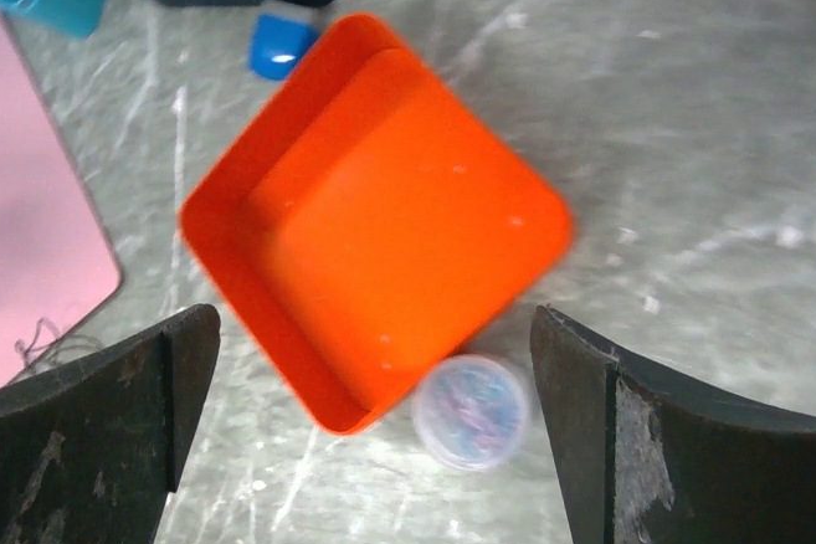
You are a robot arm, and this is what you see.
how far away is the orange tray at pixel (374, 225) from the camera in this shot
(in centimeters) Roughly 36 cm.
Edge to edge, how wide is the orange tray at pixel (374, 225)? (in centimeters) Roughly 19 cm.
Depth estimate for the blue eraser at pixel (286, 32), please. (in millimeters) Roughly 364 mm.
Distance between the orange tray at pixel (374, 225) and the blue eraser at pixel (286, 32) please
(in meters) Roughly 0.14 m.
